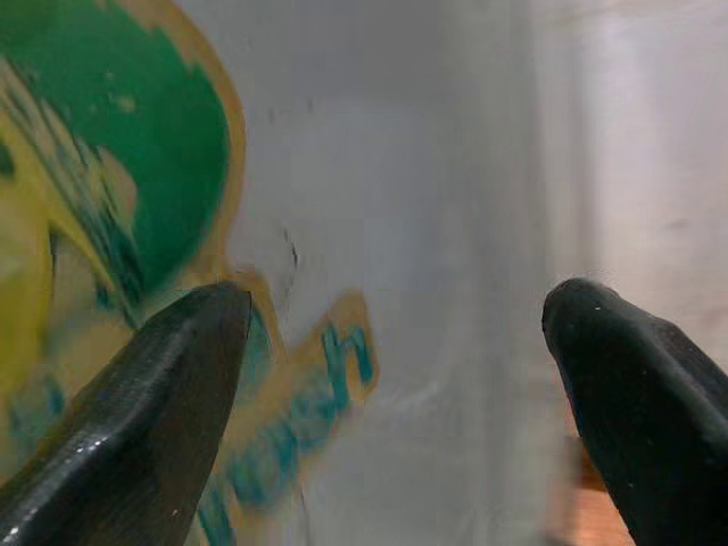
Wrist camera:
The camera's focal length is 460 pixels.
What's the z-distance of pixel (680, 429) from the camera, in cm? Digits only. 6.3
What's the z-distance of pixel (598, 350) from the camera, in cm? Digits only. 8.0
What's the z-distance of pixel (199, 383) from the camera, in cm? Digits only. 7.5
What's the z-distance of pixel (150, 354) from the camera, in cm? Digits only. 6.6
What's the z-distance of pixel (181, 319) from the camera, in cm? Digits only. 7.4
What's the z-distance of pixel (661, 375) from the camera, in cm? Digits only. 6.6
